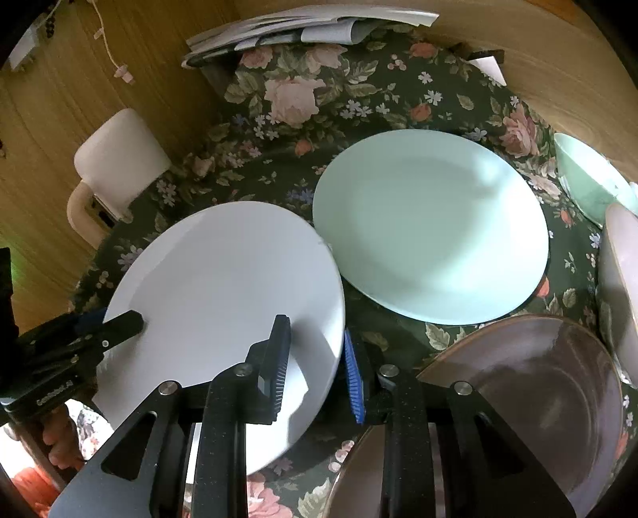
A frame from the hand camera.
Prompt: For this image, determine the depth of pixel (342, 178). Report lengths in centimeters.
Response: Around 19.2 centimeters.

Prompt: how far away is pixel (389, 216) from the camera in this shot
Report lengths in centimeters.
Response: Around 17.4 centimeters.

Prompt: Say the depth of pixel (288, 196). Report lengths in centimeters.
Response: Around 20.6 centimeters.

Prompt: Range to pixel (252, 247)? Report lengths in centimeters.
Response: Around 16.3 centimeters.

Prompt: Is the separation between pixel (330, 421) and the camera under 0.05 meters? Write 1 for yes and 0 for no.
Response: 0

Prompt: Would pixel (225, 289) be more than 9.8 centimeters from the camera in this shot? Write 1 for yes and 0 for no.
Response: 1

